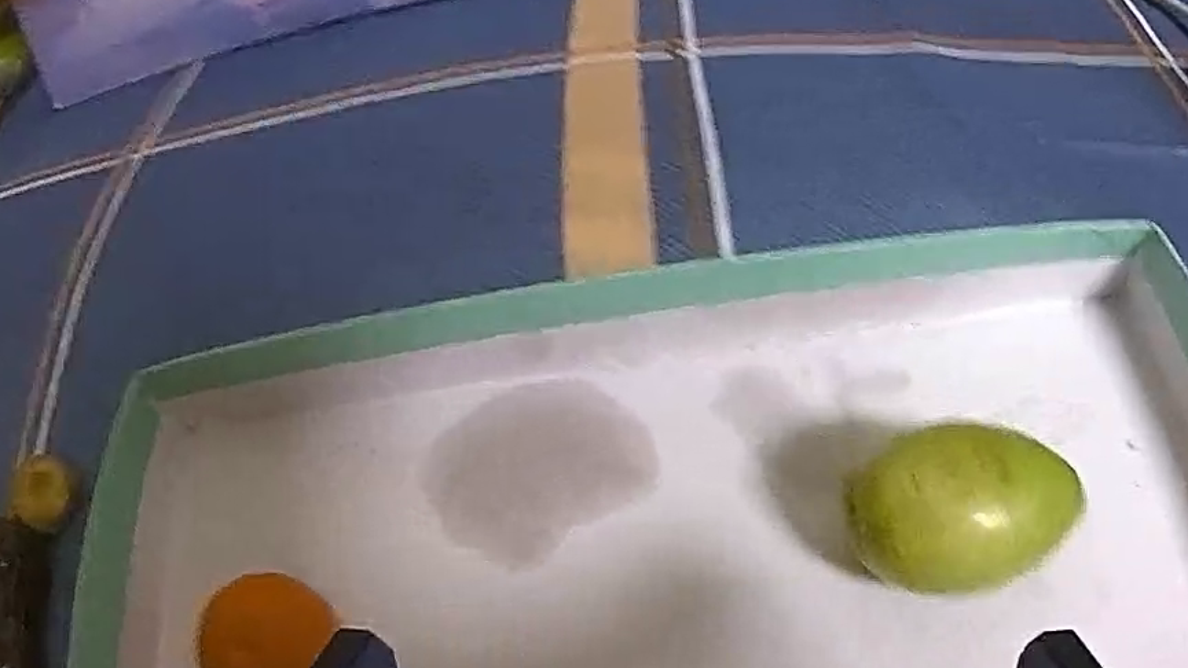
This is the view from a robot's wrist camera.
[request] Turn this picture through a full turn: is the dark pod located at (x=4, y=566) then on the right or left of it?
[reply] left
[request] A speaker who always confuses left and right asks for 'the right one' of the green mango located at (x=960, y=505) and the dark pod in this picture. Which do they actually want, the green mango or the dark pod?
[reply] the dark pod
